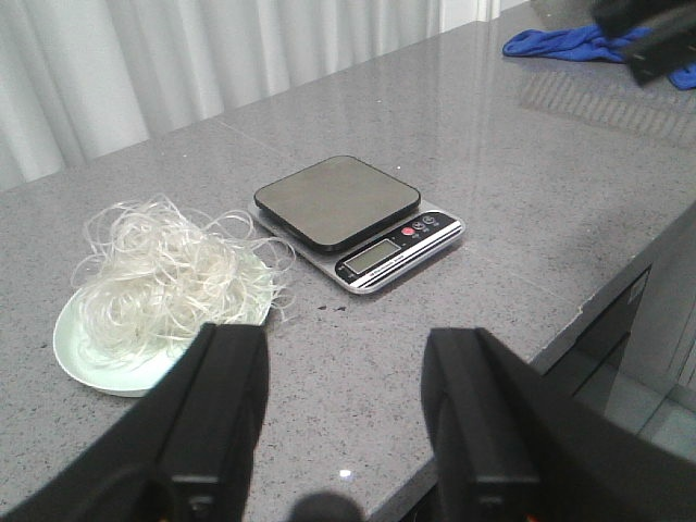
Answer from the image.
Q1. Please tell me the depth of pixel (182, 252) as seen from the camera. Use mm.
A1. about 428 millimeters

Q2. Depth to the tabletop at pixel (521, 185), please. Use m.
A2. about 0.617 meters

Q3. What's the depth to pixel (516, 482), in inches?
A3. about 3.0 inches

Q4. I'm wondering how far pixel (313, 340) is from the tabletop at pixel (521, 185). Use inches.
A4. about 12.7 inches

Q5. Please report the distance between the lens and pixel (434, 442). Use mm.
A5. about 105 millimeters

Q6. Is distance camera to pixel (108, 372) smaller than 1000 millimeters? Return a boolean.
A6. true

